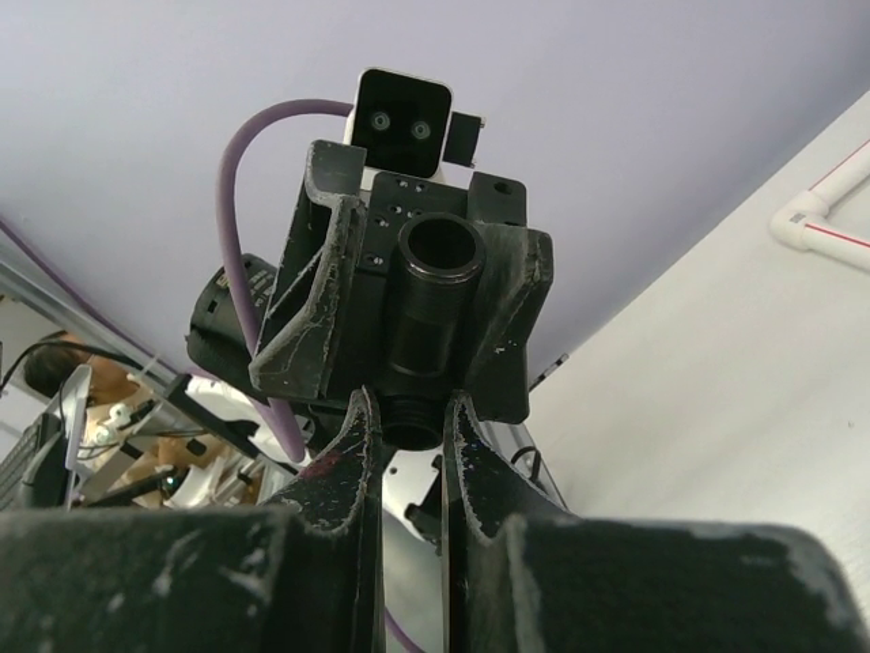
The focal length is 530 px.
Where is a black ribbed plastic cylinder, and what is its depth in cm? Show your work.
Position in the image: (439, 257)
Edges: (392, 282), (467, 307)
Span in the image = sqrt((467 - 392)^2 + (307 - 282)^2) = 79 px
Real span ≈ 1.9 cm
Distance = focal length * real span / span in the image = 530 * 1.9 / 79 = 12.7 cm
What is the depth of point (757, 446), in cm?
41.9
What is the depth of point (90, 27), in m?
0.519
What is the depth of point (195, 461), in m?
1.285
